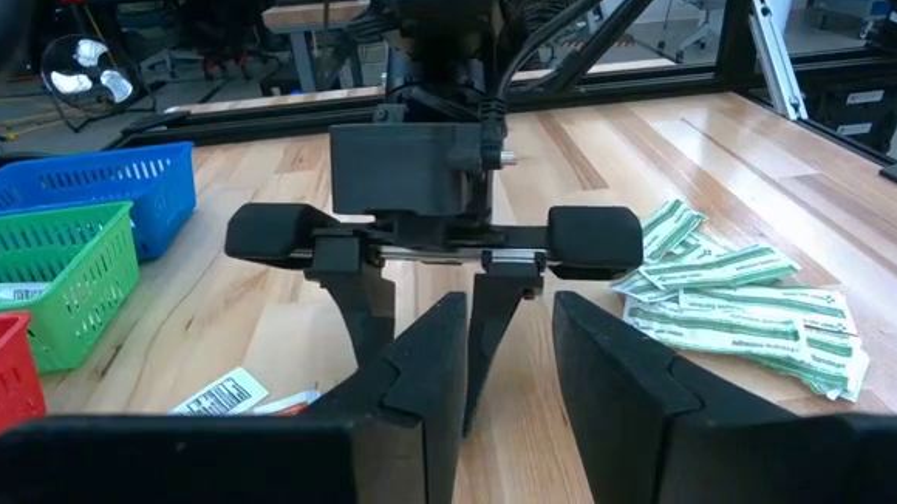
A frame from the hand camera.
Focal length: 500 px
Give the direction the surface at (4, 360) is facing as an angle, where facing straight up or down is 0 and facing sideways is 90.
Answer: 81°
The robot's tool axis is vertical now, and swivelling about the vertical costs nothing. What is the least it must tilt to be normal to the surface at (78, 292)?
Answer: 77°
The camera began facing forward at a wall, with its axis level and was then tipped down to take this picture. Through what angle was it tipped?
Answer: 34°
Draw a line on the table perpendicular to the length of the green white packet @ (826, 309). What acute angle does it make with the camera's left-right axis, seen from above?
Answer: 76°
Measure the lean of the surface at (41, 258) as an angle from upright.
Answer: 9°
